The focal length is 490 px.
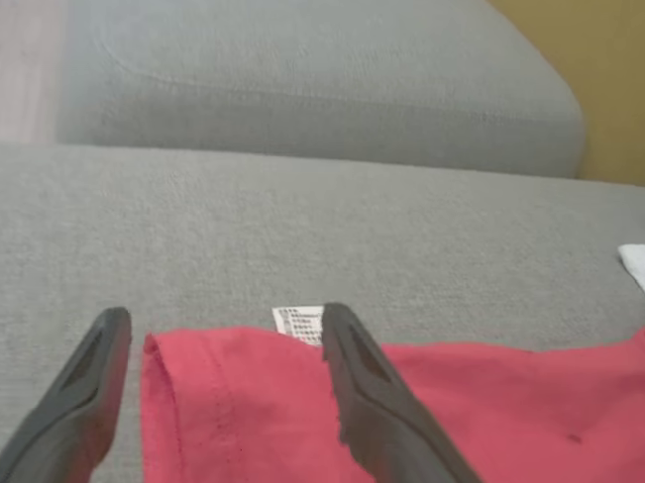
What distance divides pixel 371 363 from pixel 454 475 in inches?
1.02

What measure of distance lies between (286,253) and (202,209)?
2.03 inches

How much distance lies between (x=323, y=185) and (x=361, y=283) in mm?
88

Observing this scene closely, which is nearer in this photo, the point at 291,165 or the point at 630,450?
the point at 630,450

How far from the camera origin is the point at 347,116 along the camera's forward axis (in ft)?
1.51

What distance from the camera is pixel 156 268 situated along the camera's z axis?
0.678ft

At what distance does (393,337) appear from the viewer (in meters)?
0.22

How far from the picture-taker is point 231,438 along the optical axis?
14.3 cm

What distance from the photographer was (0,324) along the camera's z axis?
16.3 cm

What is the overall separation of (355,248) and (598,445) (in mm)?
130

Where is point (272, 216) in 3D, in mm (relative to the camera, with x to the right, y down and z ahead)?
(-27, -14, 262)

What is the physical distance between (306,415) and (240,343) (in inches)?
1.27

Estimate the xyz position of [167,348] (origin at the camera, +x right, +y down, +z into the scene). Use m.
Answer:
(-0.049, 0.035, 0.148)

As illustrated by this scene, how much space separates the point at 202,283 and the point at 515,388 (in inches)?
5.26

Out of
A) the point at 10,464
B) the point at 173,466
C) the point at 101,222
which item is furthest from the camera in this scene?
the point at 101,222

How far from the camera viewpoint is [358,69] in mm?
470

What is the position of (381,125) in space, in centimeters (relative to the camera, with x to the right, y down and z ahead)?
(5.2, -10.7, 47.6)

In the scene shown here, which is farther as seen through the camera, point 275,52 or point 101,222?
point 275,52

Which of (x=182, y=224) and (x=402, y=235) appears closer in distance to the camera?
(x=182, y=224)

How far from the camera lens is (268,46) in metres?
0.44

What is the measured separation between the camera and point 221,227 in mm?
241

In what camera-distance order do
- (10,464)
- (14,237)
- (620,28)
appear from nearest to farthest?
(10,464) < (14,237) < (620,28)

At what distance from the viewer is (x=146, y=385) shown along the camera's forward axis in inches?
6.33
